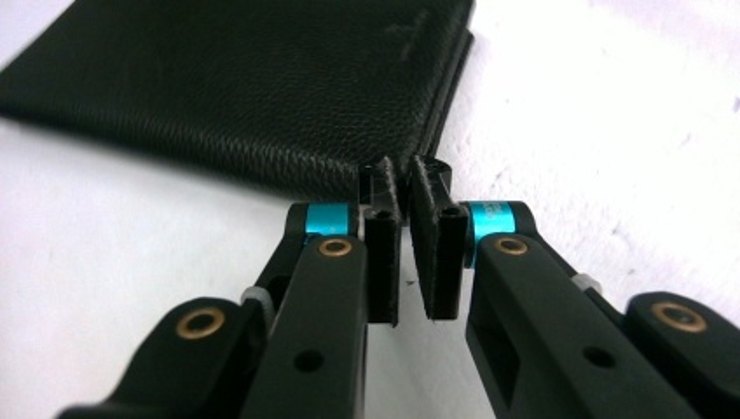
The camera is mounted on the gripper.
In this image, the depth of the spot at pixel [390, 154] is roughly 4.2 inches.
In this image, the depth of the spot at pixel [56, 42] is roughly 6.6 inches.
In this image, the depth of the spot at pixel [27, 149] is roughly 6.5 inches.
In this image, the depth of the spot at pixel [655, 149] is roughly 4.8 inches.
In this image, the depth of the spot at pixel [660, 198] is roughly 4.5 inches.
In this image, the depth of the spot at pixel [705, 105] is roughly 5.0 inches.
